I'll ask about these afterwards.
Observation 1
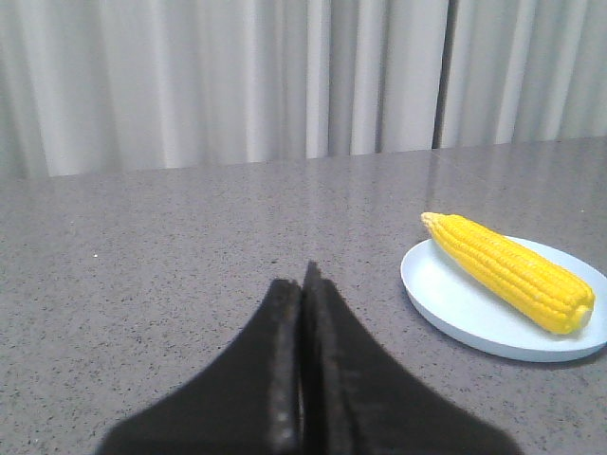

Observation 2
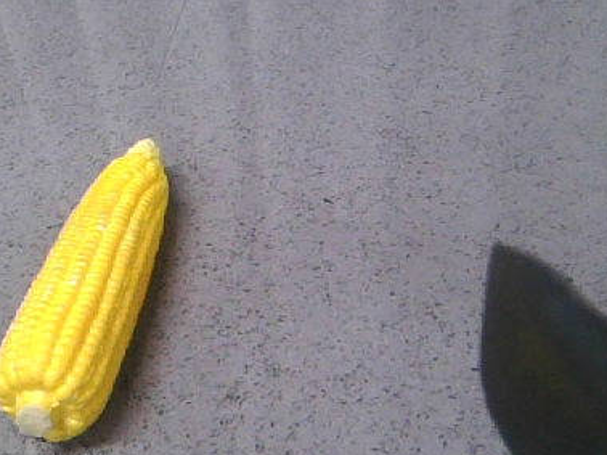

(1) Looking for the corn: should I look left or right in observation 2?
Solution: left
